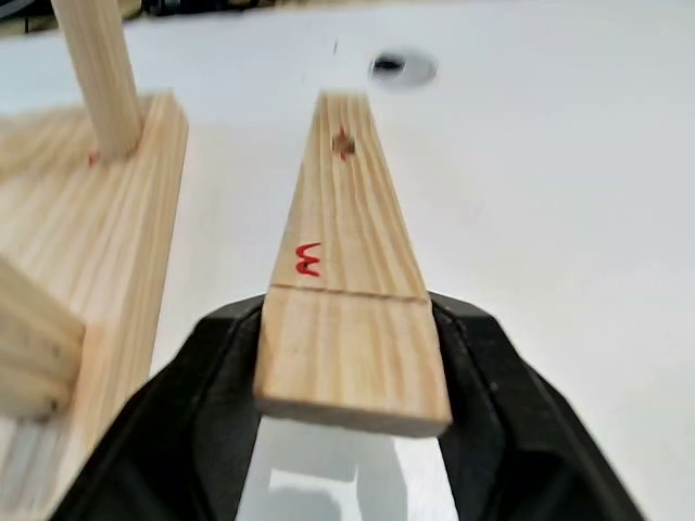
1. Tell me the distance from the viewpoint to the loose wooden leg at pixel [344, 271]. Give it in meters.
approximately 0.096m
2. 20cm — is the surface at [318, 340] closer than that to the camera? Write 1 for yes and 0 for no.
1
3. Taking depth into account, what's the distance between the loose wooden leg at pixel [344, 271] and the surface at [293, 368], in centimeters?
approximately 3.4cm
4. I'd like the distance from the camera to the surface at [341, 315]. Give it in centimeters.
approximately 8.4cm
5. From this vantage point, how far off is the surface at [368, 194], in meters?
approximately 0.131m
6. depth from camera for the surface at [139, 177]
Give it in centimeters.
approximately 19.9cm
